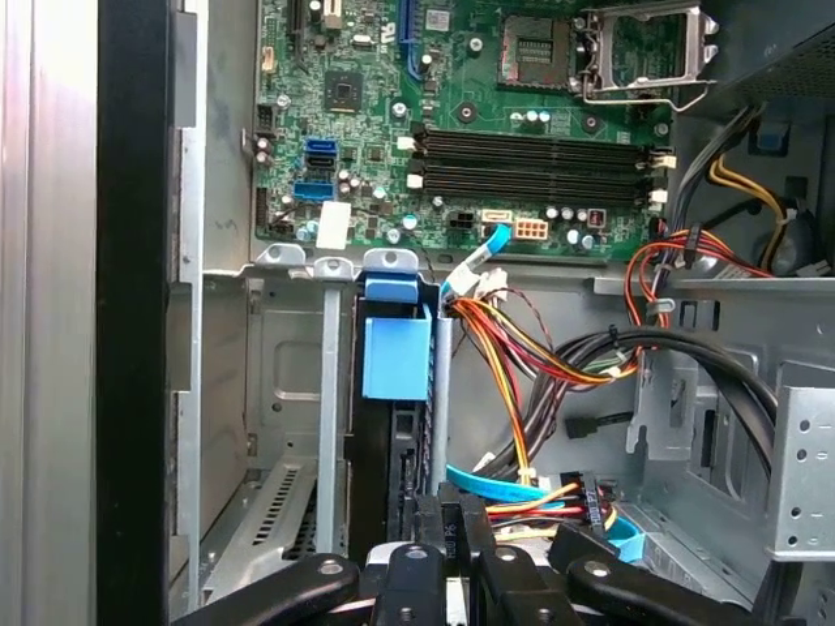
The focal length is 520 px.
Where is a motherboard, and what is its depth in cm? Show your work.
Pixel: (422, 124)
Edge pixels: (256, 114), (668, 135)
Size in the image = √((668 - 256)² + (135 - 114)²) = 413 px
Actual size ≈ 24.5 cm
Depth = focal length × actual size / size in the image = 520 × 24.5 / 413 = 30.8 cm
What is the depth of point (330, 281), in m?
0.167
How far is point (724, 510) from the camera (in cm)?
25.4
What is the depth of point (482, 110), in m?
0.305
